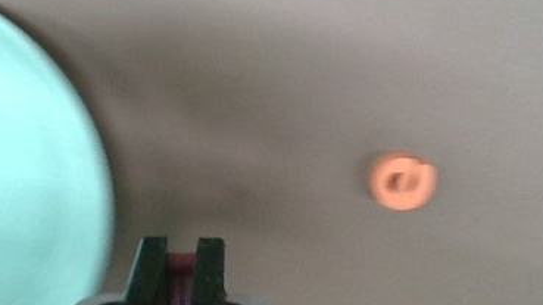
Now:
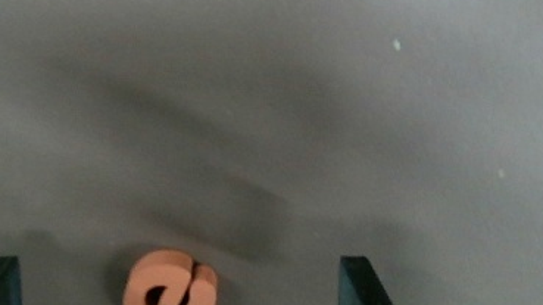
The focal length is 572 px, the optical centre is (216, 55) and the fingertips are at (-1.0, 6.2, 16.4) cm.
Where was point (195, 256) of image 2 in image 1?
[411, 153]
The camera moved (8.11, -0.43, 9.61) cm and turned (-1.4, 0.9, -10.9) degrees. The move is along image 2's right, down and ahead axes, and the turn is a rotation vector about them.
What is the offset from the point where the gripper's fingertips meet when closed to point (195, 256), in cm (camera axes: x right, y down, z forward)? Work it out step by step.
Same point in image 1: (411, 153)
Lens distortion: small
With the camera's turn undone = (411, 153) rotated by (1.4, -0.9, 10.9) degrees = (380, 172)
Parallax in x = 380 - 195 = 185 px
Pixels from centre = 380 - 216 = 164 px
Depth = (focal length * move right - pixels from centre * move ahead) / parallax = (572 * 8.11 - 164 * 9.61) / 185 = (4638.92 - 1576.04) / 185 = 3062.88 / 185 = 16.6 cm
Right of the camera = (x - centre x) * depth / focal length = (195 - 216) * 16.6 / 572 = -0.6 cm
Down from the camera = (y - centre y) * depth / focal length = (256 - 55) * 16.6 / 572 = 5.8 cm
Offset = (right, down, depth) - fingertips = (-0.6, 5.8, 16.6) - (-1.0, 6.2, 16.4) = (0.4, -0.4, 0.2) cm
Between the fingers? yes
